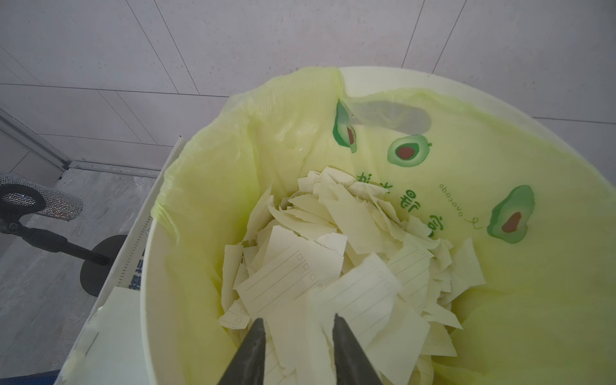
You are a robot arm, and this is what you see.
* **remaining stroke from fingertips to the yellow liner @ column 206, row 200 (cm):** 8.3
* **the yellow liner @ column 206, row 200 above/below tool axis (wrist cam) (cm; count down as positive):** -1.8
* **the yellow liner @ column 206, row 200 offset left or right of the jaws (cm; positive means right):** -7.0
* **the bin @ column 145, row 300 ahead of fingertips along the tool axis (cm):** 1.4
* **L/R offset from the fingertips to the bin @ column 145, row 300 (cm; count right as positive):** -7.8
